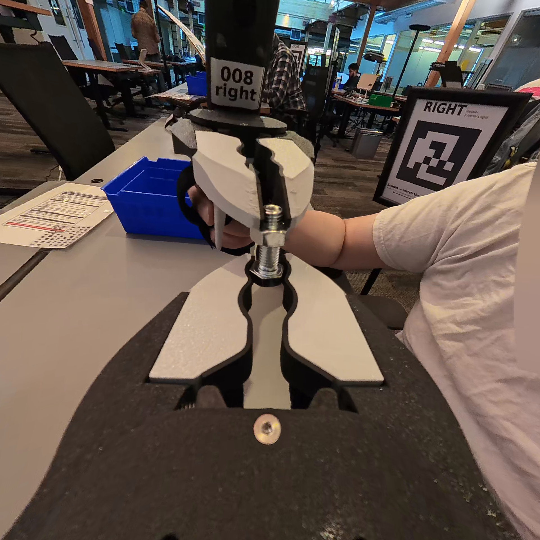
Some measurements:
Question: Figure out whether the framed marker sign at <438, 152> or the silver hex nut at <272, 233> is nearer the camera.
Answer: silver hex nut

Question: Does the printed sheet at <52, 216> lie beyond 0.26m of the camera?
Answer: yes

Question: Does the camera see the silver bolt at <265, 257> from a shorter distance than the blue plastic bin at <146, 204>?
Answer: yes

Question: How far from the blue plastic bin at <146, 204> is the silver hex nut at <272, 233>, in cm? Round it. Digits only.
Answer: 44

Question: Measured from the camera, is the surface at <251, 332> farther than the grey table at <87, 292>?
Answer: no

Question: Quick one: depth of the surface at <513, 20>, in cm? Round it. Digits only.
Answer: 441

